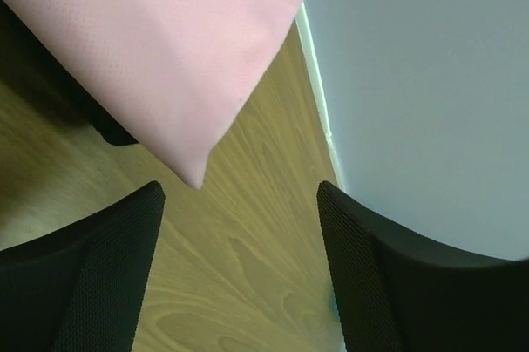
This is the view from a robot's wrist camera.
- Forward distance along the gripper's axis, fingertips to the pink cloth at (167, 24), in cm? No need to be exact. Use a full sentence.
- The axial distance from the jaws to the pink cloth at (167, 24) is 3 cm.
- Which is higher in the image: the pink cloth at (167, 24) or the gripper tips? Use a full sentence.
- The pink cloth at (167, 24) is higher in the image.
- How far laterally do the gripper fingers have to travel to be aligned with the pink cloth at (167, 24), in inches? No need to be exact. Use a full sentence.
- Taken left-right from the claw, the pink cloth at (167, 24) is located 1 in to the left.
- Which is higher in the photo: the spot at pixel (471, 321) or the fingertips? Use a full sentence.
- In the photo, the fingertips appear higher than the spot at pixel (471, 321).
